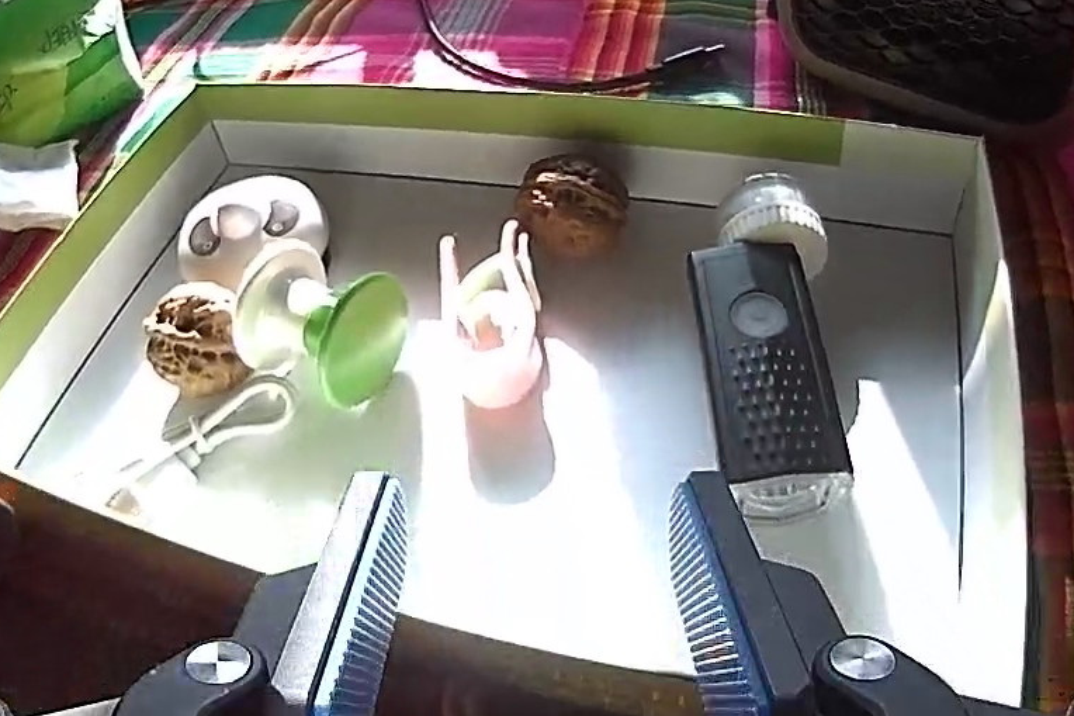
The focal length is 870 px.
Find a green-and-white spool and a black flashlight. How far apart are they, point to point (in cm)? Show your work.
Green-and-white spool: at (333, 328), depth ~ 19.0 cm
Black flashlight: at (769, 370), depth ~ 17.3 cm
Offset across the image ~ 9.3 cm
Depth offset = 19.0 - 17.3 = 1.7 cm
Straight-line distance = sqrt(offset across the image**2 + depth offset**2) = sqrt(9.3**2 + 1.7**2) = 9.5 cm
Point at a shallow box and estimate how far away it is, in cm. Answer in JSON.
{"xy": [994, 321], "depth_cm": 16.8}
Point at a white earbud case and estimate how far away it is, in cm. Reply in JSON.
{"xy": [252, 225], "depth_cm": 23.0}
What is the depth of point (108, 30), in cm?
31.0
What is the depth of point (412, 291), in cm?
23.3
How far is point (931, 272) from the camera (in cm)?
21.3
